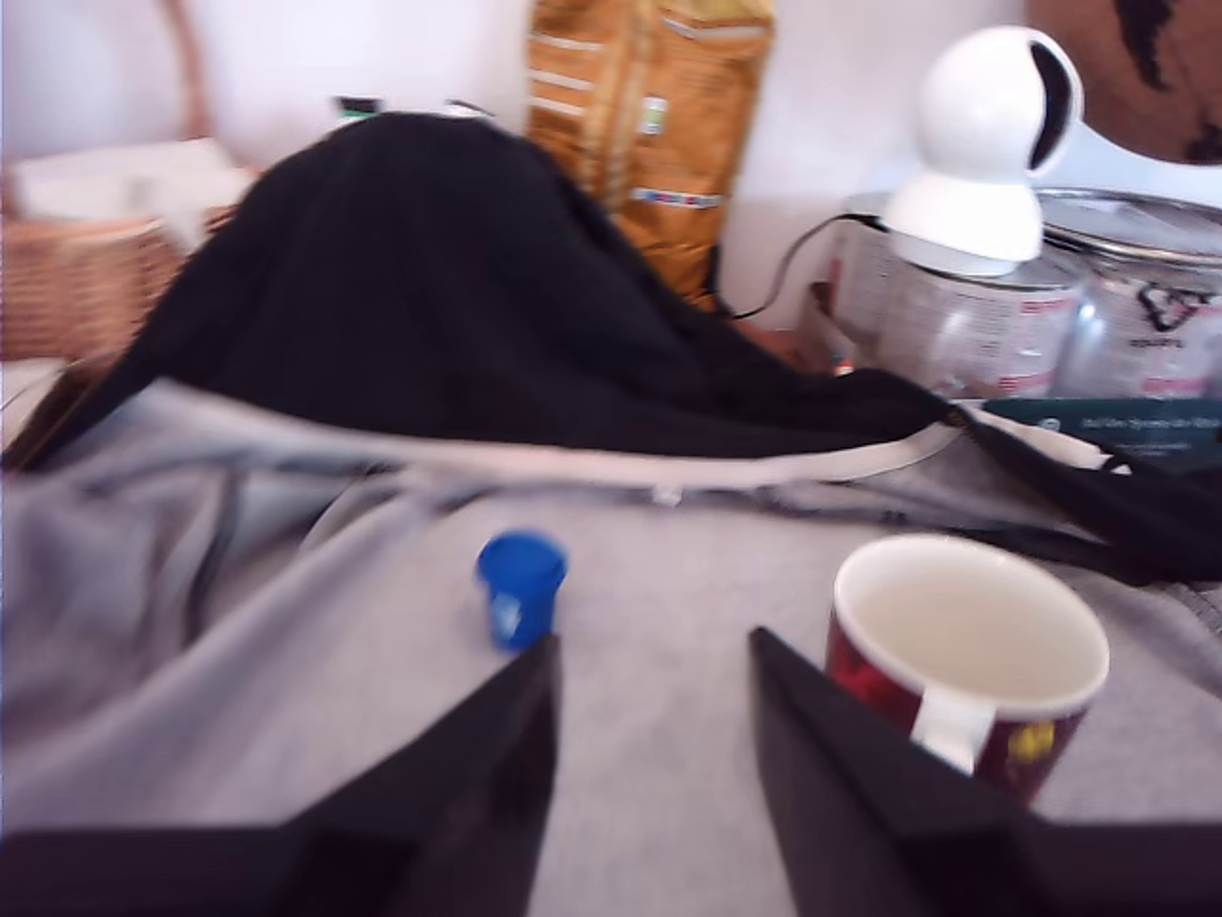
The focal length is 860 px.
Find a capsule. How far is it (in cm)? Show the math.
Pixel: (522, 583)
Endpoints: (502, 648), (530, 533)
Apparent size = sqrt((530 - 502)**2 + (648 - 533)**2) = 118 px
Real size ~ 5.0 cm
Distance = focal length * real size / apparent size = 860 * 5.0 / 118 = 36.4 cm
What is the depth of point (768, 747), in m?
0.115
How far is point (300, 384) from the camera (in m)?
0.440
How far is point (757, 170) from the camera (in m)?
0.701
